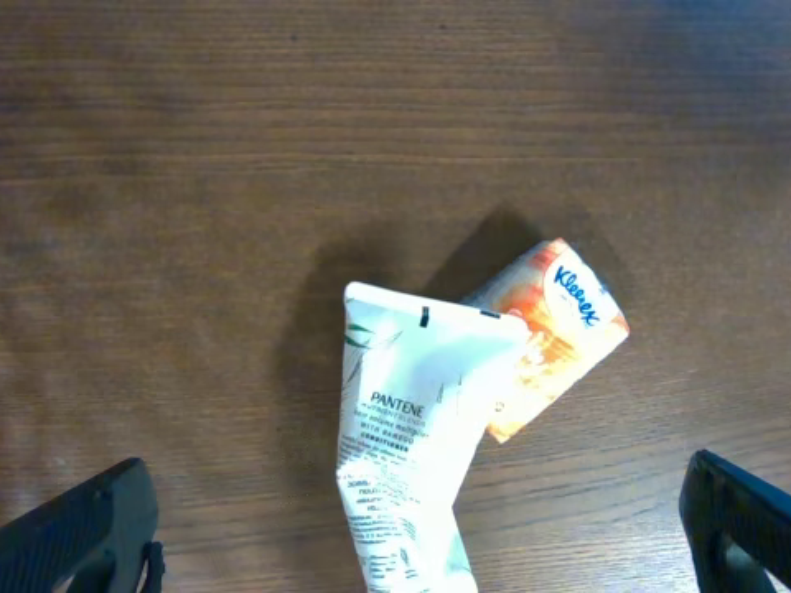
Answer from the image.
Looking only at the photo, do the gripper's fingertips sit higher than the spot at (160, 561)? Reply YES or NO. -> YES.
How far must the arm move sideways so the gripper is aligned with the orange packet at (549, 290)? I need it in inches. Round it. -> Right: 2 inches.
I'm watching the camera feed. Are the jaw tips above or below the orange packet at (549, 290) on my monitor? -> Below.
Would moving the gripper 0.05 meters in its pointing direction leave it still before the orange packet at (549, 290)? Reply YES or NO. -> YES.
